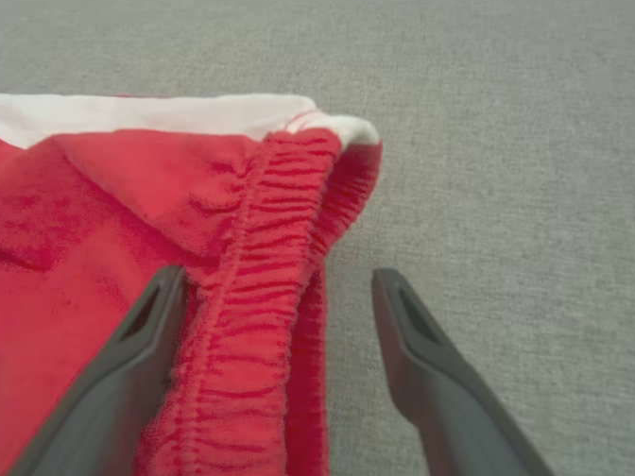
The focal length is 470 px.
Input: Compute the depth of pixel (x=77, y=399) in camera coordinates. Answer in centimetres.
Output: 6.8 centimetres
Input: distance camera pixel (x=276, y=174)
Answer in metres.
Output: 0.105 metres
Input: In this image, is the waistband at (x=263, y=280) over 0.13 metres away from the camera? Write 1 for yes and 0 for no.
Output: 0
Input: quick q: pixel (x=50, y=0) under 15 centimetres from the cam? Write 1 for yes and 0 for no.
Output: 0
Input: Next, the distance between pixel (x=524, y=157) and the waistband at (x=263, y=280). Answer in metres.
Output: 0.143 metres
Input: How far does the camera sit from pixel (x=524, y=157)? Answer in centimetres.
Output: 19.6 centimetres
